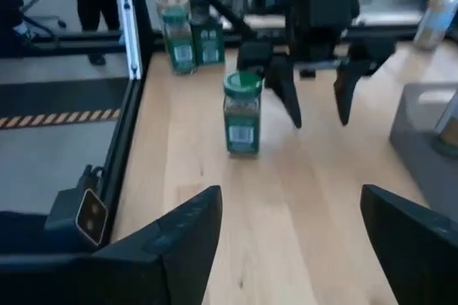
Taken left-right from the claw, the green-lidded jar located at (242, 83) is located 3.7 cm to the left.
Along where the gripper points, the separation between its tips and the green-lidded jar located at (242, 83) is 21.7 cm.
